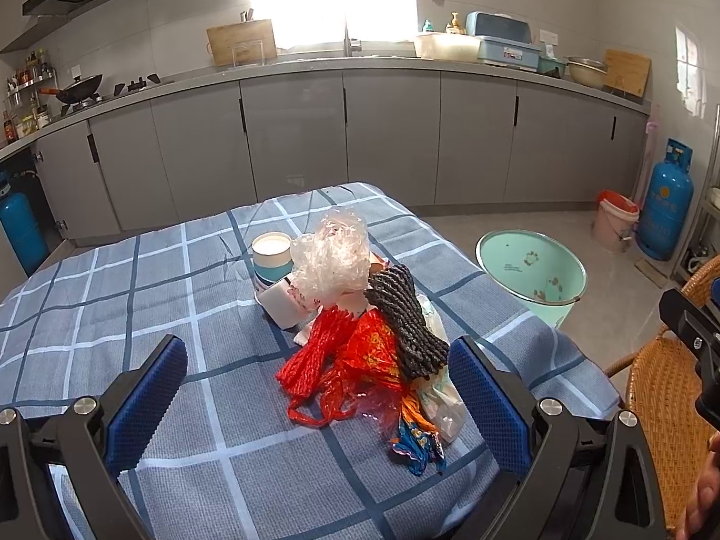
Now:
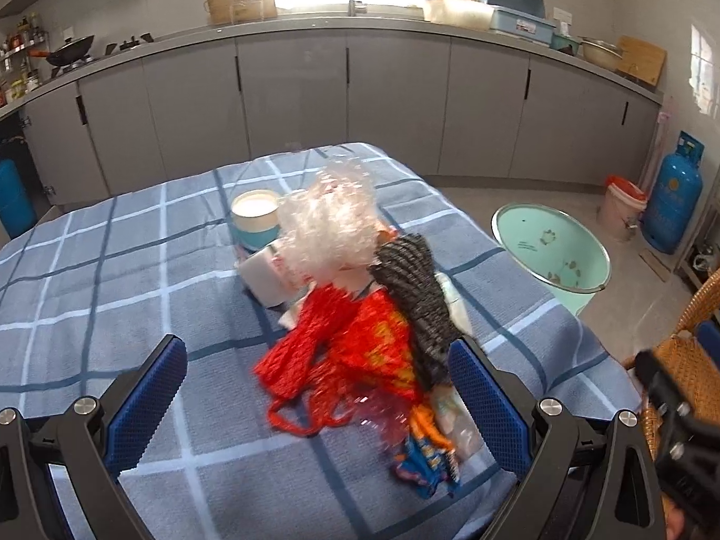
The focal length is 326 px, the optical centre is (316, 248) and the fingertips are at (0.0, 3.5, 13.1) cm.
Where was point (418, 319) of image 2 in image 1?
[400, 327]
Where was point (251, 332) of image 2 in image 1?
[271, 349]
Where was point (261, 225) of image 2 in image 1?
[276, 261]
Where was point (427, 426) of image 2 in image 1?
[414, 413]
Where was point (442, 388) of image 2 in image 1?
[422, 380]
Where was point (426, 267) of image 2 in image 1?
[407, 289]
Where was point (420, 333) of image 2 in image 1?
[401, 338]
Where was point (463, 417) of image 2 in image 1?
[445, 406]
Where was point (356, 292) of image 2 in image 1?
[357, 313]
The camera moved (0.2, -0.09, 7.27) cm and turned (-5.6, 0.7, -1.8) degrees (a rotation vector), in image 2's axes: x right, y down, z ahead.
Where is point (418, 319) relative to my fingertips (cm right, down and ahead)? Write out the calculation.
Same point in image 1: (400, 327)
Lens distortion: small
Corrected for the turn = (400, 327) rotated by (5.6, -0.7, 1.8) degrees = (392, 296)
Parallax in x = 392 − 418 = -26 px
Pixels from centre = 392 − 316 = 76 px
Depth = (focal length × move right − pixels from centre × move ahead) / parallax = (326 × 0.2 − 76 × 7.27) / (-26) = (65.2 − 552.52) / (-26) = -487.32 / (-26) = 18.7 cm
Right of the camera ≈ 6.2 cm
Down from the camera ≈ 4.3 cm
From the fingertips = (right, down, depth) − fingertips = (6.2, 4.3, 18.7) − (0.0, 3.5, 13.1) = (6.2, 0.8, 5.6) cm
Would the fingertips close on that exact spot? no
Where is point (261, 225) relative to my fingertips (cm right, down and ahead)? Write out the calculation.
Same point in image 1: (276, 261)
Lens distortion: too large to triangulate
Depth ≈ 32.2 cm
Right of the camera = (x − centre x) × depth / focal length = (261 − 316) × 32.2 / 326 = -5.4 cm
Down from the camera = (y − centre y) × depth / focal length = (225 − 248) × 32.2 / 326 = -2.3 cm
From the fingertips = (right, down, depth) − fingertips = (-5.4, -2.3, 32.2) − (0.0, 3.5, 13.1) = (-5.4, -5.8, 19.1) cm
Would the fingertips close on that exact spot? no
